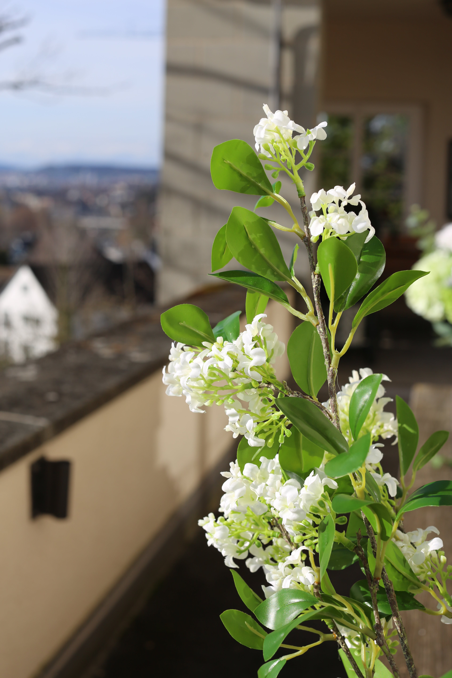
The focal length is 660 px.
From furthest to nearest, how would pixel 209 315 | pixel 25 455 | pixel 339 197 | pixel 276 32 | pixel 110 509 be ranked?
1. pixel 276 32
2. pixel 209 315
3. pixel 110 509
4. pixel 25 455
5. pixel 339 197

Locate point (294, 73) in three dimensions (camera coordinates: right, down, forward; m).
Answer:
(0.39, -1.53, 3.81)

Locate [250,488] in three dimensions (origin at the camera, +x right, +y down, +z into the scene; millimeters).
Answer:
(15, 91, 401)

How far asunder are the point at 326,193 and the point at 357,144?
7.93 meters

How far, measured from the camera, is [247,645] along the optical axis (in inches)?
15.5

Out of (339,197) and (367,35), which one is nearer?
(339,197)

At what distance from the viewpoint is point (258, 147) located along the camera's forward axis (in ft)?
1.27

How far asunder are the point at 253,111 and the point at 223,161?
3631 mm

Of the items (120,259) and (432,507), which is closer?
(432,507)

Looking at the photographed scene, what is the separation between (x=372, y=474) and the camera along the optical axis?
17.0 inches

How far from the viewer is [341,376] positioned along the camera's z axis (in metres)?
4.13

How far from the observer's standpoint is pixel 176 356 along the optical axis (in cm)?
39

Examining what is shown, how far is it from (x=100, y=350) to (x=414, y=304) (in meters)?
0.98

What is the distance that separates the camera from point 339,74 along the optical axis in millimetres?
7477

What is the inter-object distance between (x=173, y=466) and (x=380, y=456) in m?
1.98

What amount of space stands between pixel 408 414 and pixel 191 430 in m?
2.11

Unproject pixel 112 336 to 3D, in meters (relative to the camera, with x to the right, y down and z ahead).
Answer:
(-0.40, -0.01, 2.31)

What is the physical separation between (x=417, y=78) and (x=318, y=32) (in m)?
4.10

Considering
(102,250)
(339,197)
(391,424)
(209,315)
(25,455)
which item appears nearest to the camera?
(339,197)

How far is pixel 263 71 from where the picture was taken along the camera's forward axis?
3734 mm

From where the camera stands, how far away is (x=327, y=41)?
7375 millimetres

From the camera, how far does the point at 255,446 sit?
0.39 m

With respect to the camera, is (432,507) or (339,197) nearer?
(339,197)
